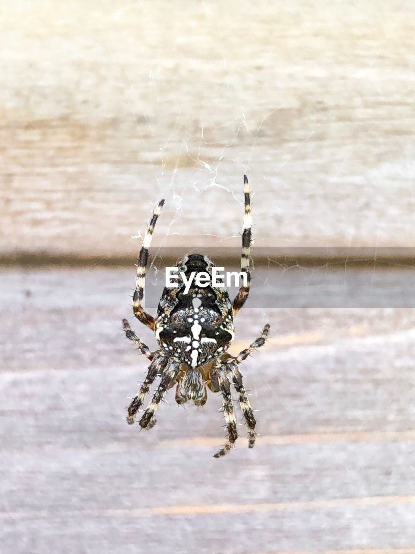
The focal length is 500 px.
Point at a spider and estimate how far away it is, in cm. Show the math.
Pixel: (195, 336)
Endpoints: (215, 456), (244, 175)
Size in the image = √((244 - 215)² + (456 - 175)²) = 282 px
Physical size ≈ 3.1 cm
Distance = focal length · physical size / size in the image = 500 · 3.1 / 282 = 5.5 cm
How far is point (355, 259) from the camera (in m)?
0.06
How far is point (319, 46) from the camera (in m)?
0.06
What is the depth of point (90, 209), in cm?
5.6
